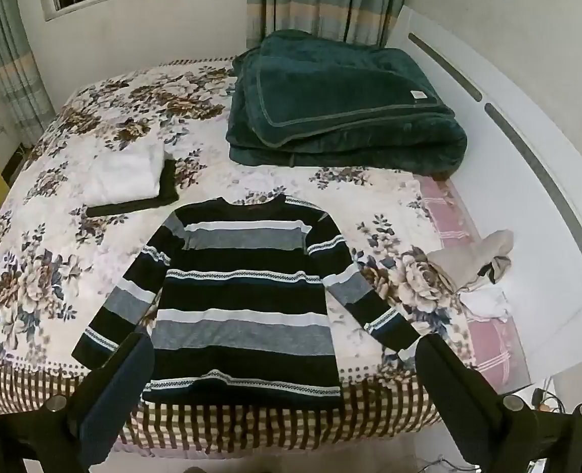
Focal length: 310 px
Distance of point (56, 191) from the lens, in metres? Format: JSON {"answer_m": 0.946}
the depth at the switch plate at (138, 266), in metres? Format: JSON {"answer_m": null}
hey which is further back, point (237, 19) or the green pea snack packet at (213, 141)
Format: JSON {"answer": null}
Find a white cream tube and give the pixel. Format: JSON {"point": null}
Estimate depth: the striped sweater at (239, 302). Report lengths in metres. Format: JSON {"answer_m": 0.743}
